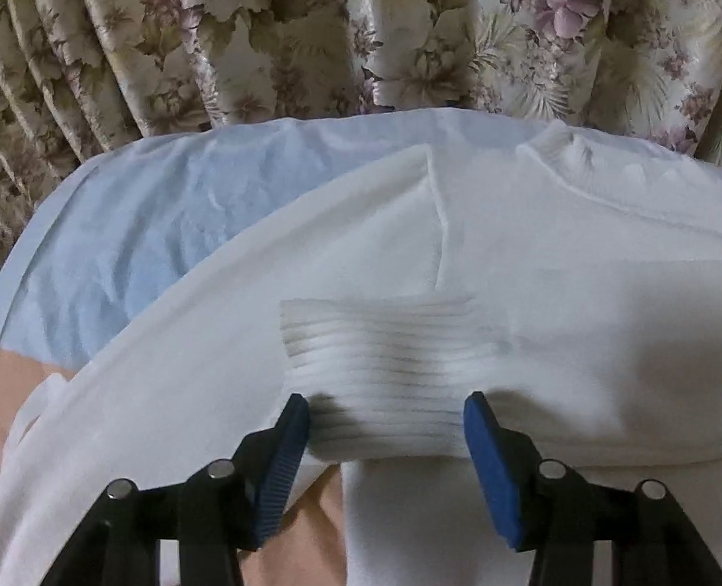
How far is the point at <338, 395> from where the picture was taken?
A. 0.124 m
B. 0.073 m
A.
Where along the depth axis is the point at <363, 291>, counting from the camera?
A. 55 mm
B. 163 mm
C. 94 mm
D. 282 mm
B.
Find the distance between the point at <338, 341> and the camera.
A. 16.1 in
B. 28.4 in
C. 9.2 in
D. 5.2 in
D.
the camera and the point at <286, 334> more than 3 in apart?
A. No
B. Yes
B.
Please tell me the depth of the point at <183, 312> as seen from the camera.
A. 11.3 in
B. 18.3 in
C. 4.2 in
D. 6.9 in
D.
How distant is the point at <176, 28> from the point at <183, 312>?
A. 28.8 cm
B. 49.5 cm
B.
